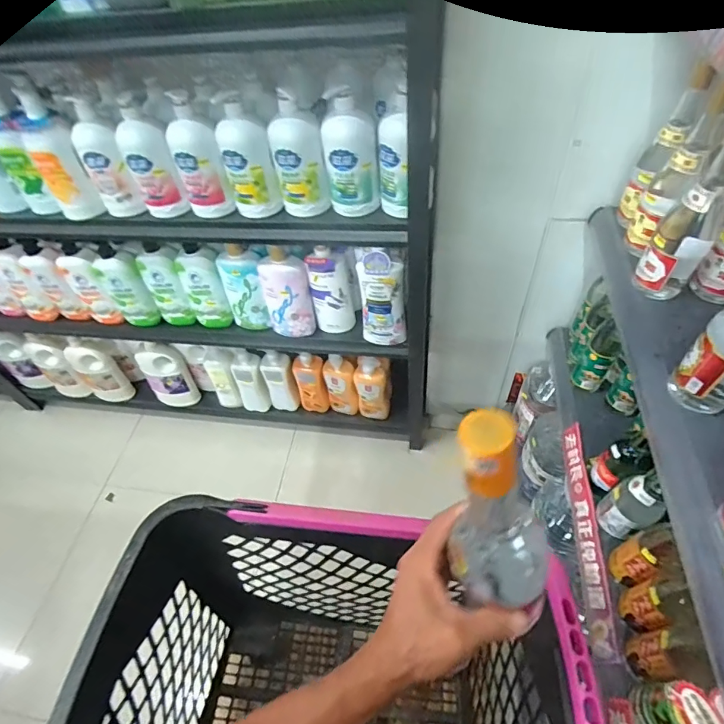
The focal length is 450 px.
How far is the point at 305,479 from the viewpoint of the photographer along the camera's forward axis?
1478 mm

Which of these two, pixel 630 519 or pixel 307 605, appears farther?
pixel 307 605

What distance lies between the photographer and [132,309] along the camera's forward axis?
114.3 centimetres

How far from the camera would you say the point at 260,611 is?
86.7 cm

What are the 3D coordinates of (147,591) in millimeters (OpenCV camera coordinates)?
(-285, 305, 591)

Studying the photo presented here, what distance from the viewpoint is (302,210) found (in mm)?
849

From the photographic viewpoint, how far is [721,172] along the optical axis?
0.557 m

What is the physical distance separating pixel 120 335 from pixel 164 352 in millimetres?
132

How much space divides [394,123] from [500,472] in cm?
65.3

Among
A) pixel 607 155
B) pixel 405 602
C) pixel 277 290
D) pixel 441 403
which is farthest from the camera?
pixel 441 403

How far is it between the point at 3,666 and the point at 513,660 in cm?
231.4

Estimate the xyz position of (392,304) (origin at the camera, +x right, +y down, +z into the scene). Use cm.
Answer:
(6.7, -12.9, 98.8)

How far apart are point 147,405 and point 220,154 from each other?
1.104 m

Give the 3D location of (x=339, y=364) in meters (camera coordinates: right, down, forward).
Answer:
(-0.064, 0.006, 1.285)

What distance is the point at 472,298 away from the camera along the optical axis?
1.144m

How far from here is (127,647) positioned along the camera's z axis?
0.556 meters

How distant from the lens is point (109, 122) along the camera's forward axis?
32.55 inches

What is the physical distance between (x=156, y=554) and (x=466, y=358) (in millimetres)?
977

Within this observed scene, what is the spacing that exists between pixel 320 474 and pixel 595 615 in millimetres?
913

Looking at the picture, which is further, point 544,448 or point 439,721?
point 544,448

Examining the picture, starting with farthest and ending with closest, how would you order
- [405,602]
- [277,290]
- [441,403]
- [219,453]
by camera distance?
[219,453] → [441,403] → [277,290] → [405,602]

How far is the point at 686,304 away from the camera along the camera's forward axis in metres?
0.689
